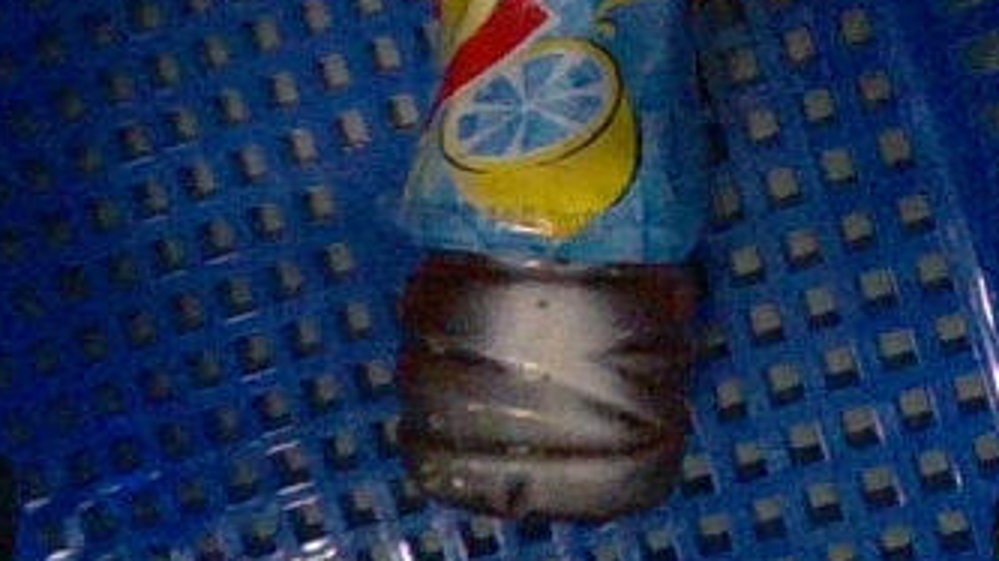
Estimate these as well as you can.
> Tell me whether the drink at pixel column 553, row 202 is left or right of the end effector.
Right
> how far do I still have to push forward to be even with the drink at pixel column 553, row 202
Approximately 13.3 cm
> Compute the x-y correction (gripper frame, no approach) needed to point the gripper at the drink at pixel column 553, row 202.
2.3 cm right, then 4.4 cm down
